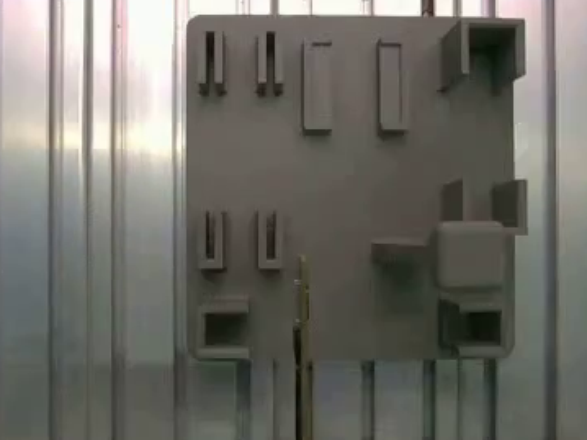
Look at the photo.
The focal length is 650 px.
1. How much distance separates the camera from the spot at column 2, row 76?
40.4 centimeters
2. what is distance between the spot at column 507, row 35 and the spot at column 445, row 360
20.4 centimeters
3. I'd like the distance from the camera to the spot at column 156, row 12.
41.4 centimeters
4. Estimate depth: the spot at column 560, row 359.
42.3 centimeters
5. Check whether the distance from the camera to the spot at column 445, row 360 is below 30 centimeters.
no
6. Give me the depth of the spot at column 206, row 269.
38.1 centimeters
